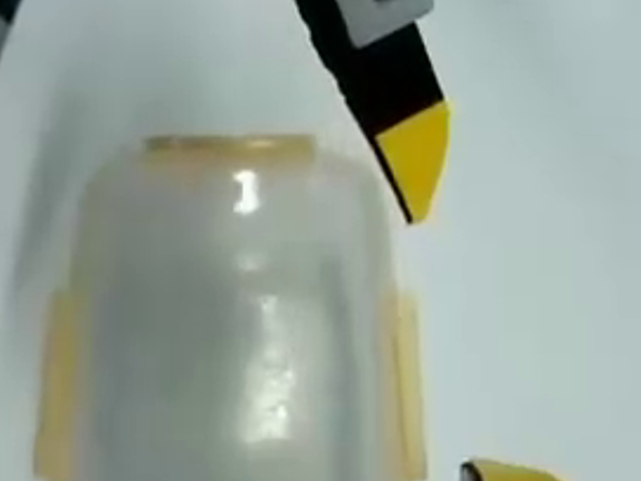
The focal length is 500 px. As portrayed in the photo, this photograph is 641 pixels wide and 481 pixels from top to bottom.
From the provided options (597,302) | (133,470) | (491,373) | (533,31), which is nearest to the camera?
(133,470)

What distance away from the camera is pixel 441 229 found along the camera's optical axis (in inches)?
10.31

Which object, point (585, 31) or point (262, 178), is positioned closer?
point (262, 178)

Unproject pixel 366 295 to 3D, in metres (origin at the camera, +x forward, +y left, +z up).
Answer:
(0.240, -0.023, -0.026)

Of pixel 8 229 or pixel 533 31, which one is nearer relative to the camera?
pixel 8 229

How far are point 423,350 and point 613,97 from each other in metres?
0.274

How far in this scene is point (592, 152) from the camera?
310mm

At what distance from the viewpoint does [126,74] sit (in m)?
0.279

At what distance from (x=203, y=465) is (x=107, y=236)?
121 millimetres

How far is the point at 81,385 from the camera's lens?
200 millimetres

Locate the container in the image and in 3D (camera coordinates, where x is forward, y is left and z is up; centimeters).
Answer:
(225, 409), at (20.7, 4.0, -7.4)

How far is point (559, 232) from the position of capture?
275 mm

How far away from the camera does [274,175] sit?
0.261m

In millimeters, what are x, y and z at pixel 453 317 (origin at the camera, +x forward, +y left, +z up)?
(242, -67, -37)

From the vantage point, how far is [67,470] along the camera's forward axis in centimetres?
18.3

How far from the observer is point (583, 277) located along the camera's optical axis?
26.5 centimetres

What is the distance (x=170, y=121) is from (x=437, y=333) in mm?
183

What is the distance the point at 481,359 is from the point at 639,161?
0.702ft
